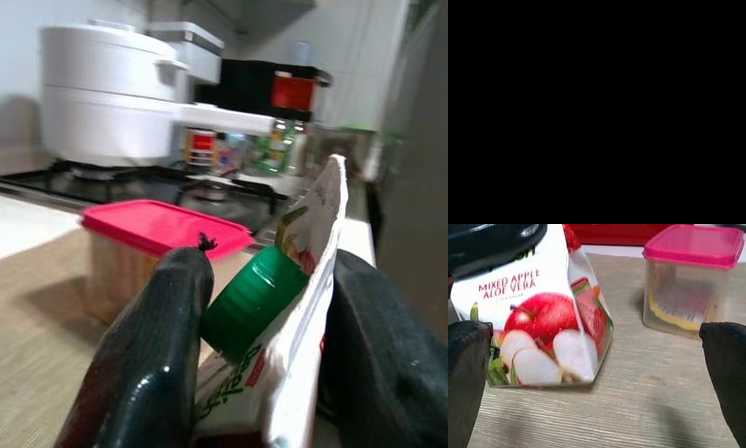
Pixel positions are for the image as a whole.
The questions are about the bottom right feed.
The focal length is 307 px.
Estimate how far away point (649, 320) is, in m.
0.23
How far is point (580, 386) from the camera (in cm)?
17.8
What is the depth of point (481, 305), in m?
0.17
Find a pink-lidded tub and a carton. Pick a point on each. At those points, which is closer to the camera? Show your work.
Pink-lidded tub: at (690, 281), depth ≈ 21.8 cm
Carton: at (548, 312), depth ≈ 16.2 cm
Depths: 16.2 < 21.8
Closer: carton
